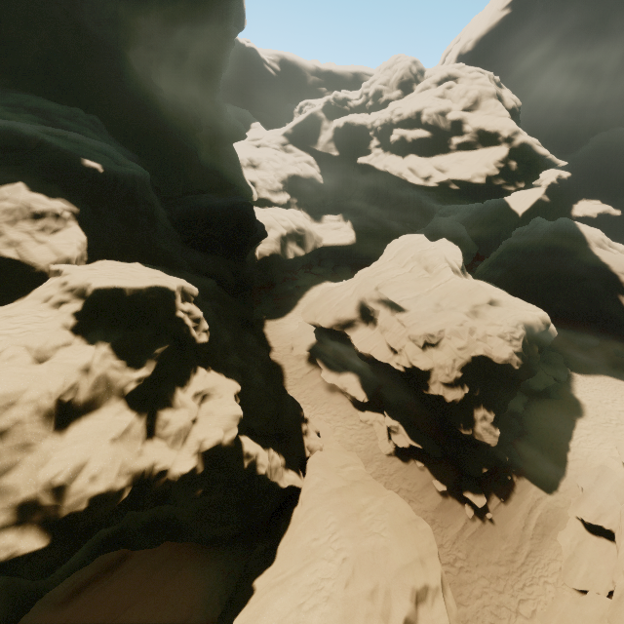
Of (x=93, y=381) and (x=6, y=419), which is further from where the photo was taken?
(x=93, y=381)

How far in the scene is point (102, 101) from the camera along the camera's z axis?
68.8 feet

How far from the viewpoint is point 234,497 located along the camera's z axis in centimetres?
1085

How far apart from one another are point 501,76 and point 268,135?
5908 cm

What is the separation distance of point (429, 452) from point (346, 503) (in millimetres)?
7888

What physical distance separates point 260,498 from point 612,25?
312 ft

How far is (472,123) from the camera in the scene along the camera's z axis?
35.7 meters

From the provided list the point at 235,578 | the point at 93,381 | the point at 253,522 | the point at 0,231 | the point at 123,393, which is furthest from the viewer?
the point at 253,522

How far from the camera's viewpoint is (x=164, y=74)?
24.1m

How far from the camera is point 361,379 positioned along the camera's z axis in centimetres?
2131

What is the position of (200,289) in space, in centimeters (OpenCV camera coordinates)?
(-566, -116, 1583)

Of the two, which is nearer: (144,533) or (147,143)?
(144,533)

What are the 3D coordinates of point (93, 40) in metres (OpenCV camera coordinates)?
(-13.71, -17.01, 19.55)

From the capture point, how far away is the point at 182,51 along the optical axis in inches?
969

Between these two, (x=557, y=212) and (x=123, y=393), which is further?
(x=557, y=212)

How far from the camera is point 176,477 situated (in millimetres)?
8516

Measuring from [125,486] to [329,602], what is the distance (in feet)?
20.0

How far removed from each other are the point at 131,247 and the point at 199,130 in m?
15.9

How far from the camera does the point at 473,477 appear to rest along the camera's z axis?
16.8 metres

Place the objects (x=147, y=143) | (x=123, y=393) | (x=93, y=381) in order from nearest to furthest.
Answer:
1. (x=93, y=381)
2. (x=123, y=393)
3. (x=147, y=143)

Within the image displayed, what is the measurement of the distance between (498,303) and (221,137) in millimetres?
26115

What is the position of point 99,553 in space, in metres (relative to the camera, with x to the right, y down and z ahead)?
(-7.31, 8.32, 10.76)

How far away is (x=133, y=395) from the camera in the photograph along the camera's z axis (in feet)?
28.8
